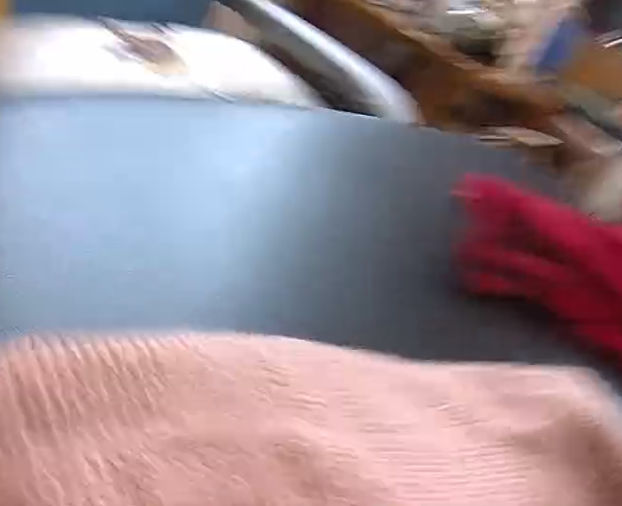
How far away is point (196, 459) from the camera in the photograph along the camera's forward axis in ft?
0.406

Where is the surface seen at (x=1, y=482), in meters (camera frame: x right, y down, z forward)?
(-0.066, 0.044, 0.105)

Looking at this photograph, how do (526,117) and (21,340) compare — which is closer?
(21,340)

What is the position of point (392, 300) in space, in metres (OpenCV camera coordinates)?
(0.051, 0.029, 0.364)

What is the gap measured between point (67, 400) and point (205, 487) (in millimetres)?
38

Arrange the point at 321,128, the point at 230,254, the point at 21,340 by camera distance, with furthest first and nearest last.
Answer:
the point at 321,128 → the point at 230,254 → the point at 21,340

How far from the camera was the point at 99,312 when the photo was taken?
252mm

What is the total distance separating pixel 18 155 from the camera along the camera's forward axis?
32.3cm

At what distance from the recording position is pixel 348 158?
1.700 ft

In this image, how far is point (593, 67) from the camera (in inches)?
76.56

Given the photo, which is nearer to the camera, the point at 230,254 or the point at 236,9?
the point at 230,254

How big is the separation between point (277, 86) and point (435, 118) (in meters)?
0.582

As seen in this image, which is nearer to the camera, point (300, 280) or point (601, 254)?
point (300, 280)

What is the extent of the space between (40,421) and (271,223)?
0.264 m

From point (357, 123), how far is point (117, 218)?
0.352 meters

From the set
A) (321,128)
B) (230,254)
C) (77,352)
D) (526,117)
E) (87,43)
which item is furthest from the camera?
(526,117)

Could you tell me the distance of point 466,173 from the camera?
645 mm

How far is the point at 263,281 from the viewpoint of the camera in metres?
0.321

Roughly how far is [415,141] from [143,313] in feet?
1.511

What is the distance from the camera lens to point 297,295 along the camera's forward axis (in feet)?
1.063

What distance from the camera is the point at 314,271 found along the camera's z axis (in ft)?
1.150

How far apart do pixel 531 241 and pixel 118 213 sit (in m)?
0.313

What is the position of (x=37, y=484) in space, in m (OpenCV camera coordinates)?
(-0.057, 0.045, 0.106)
